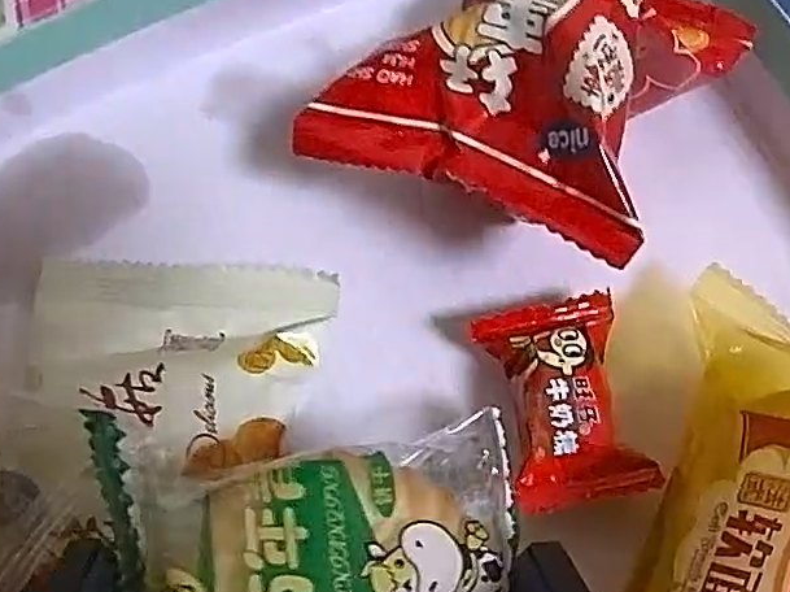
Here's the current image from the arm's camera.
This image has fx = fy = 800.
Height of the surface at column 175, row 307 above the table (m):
0.016
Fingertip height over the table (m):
0.027
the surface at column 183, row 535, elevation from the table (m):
0.051
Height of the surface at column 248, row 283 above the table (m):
0.015
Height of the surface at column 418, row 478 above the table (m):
0.044
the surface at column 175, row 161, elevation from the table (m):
0.000
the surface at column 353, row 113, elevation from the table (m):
0.032
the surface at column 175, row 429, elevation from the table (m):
0.022
